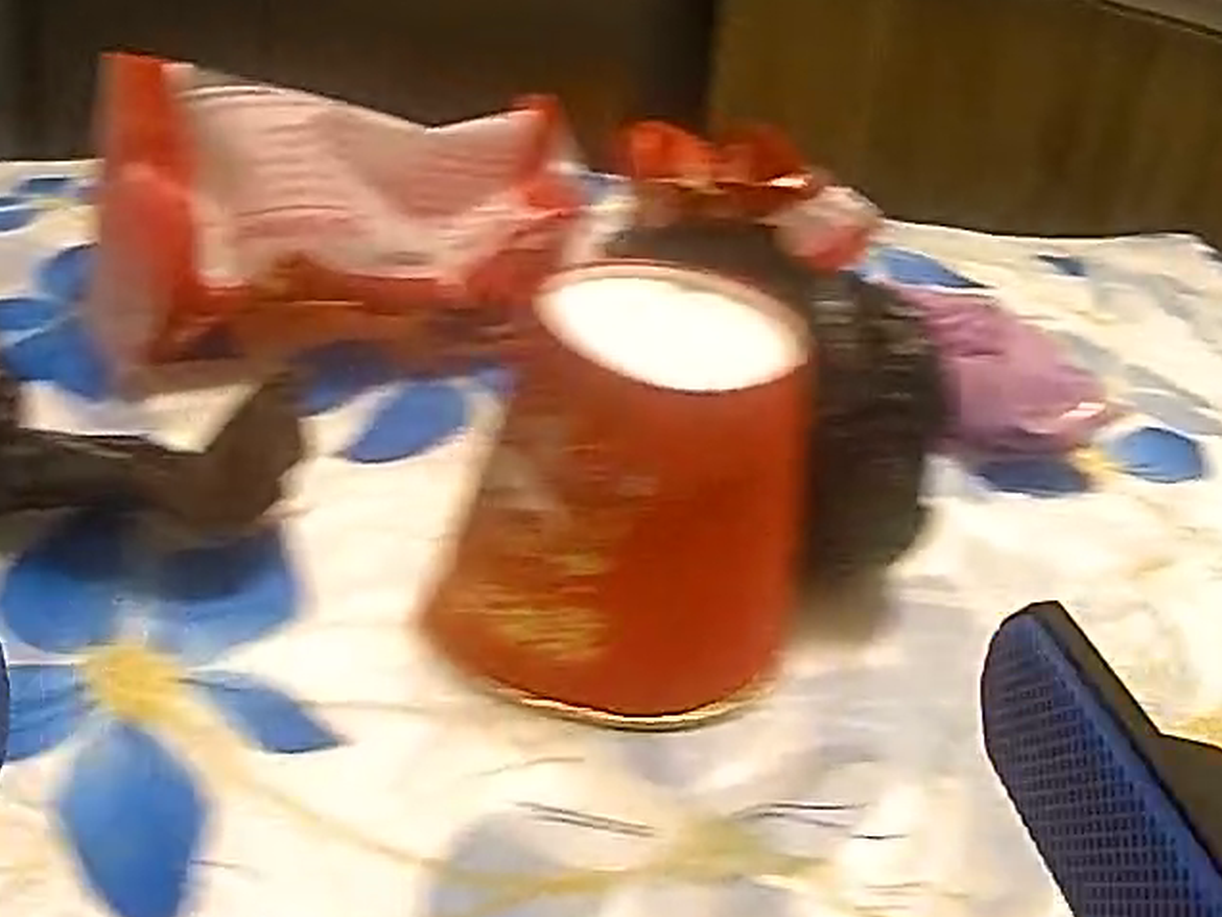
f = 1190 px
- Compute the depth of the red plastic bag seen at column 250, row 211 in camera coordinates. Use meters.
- It's roughly 0.327 m from the lens.
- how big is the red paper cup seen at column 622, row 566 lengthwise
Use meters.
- Roughly 0.097 m.
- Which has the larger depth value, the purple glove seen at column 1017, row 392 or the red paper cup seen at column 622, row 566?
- The purple glove lies farther out.
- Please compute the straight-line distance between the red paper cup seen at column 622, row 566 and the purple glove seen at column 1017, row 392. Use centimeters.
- The distance is about 17.0 cm.
